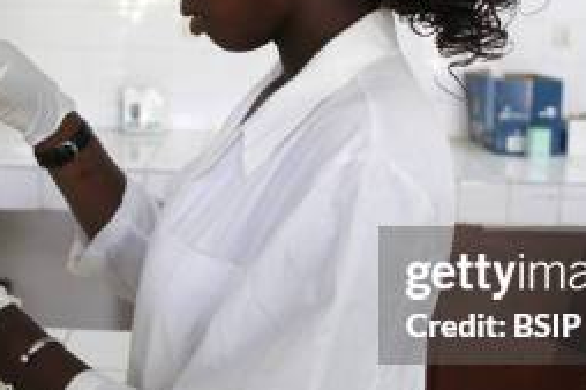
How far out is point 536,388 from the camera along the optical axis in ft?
8.56

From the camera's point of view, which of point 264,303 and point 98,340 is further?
point 98,340

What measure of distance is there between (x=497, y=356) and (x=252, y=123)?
6.15 feet

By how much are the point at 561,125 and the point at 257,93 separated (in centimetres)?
201

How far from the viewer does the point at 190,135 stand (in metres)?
3.03

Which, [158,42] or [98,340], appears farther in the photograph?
[158,42]

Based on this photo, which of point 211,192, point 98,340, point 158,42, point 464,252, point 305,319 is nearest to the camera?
point 305,319

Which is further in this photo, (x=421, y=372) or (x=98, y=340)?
(x=98, y=340)

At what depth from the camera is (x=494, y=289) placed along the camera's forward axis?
272 centimetres

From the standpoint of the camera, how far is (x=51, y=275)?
319 centimetres

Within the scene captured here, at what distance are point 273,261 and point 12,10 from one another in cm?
247

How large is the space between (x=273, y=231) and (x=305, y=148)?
83 mm

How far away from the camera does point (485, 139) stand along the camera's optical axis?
2.98 m

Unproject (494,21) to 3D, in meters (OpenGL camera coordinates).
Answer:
(0.21, 0.18, -0.96)

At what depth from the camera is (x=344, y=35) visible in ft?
2.92

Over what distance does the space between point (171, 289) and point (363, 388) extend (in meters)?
0.21

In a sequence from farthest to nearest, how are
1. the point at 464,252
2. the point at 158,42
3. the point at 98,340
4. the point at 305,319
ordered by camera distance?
the point at 158,42
the point at 464,252
the point at 98,340
the point at 305,319

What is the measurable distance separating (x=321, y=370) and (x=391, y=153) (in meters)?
0.19

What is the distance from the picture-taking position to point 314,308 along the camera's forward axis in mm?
738

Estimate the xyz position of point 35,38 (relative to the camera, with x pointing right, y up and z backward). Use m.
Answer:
(-0.85, 0.52, -2.99)

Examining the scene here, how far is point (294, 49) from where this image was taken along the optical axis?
0.94m

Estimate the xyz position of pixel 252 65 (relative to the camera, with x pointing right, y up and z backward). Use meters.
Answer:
(-0.13, 0.43, -3.04)

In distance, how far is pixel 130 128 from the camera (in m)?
2.99
